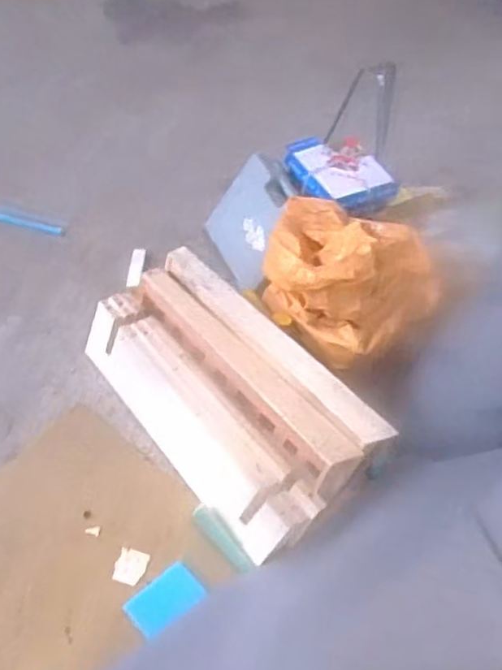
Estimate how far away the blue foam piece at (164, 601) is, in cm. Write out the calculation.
Opposite edges: (133, 625), (195, 575)
Physical span ≈ 18.4 cm
Apparent span = √((195 − 133)² + (625 − 575)²) = 80 px
Focal length ≈ 620 px
Distance from the camera = focal length × physical span / apparent span = 620 × 18.4 / 80 = 142.6 cm
